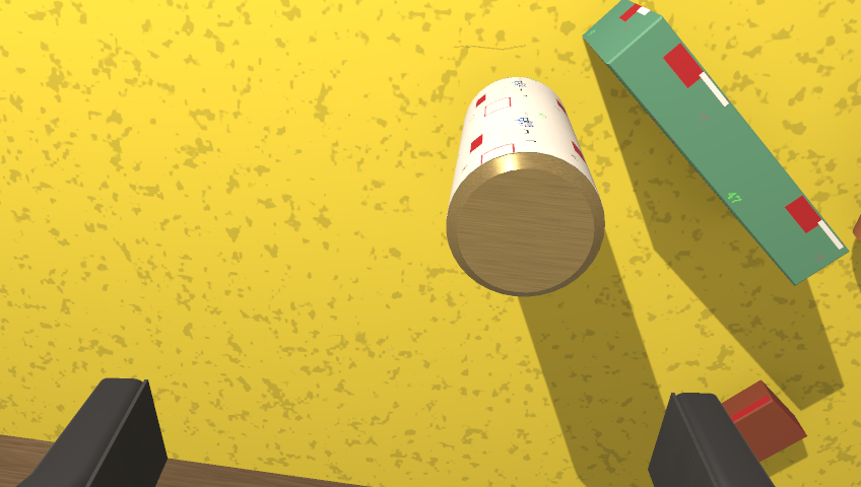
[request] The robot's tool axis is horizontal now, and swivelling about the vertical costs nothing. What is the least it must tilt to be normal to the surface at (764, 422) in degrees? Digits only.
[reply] 90
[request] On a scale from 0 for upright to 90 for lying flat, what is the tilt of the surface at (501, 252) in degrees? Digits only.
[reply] 90
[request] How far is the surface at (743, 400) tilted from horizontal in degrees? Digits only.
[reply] 90
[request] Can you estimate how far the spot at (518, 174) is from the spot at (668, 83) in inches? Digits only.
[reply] 3.2
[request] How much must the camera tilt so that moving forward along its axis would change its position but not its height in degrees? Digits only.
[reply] 64
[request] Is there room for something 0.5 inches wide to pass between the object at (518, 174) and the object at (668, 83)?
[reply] yes
